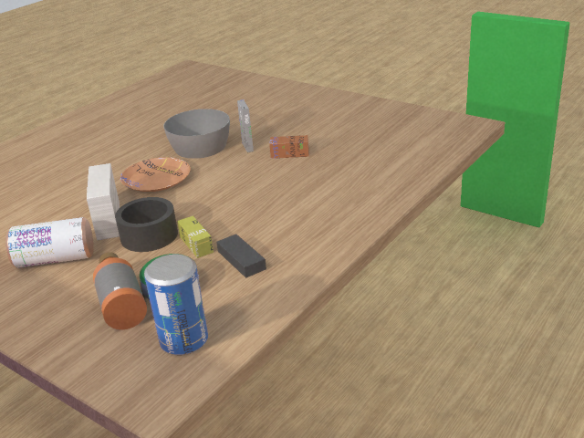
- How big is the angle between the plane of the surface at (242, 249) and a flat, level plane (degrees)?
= 0
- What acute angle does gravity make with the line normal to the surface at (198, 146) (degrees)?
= 76
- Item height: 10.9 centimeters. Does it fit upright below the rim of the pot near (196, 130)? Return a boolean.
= false
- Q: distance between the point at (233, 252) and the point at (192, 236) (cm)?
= 7.5
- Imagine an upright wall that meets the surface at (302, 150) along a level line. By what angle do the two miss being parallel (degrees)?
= 0
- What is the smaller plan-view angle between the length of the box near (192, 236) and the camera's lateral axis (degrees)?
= 61
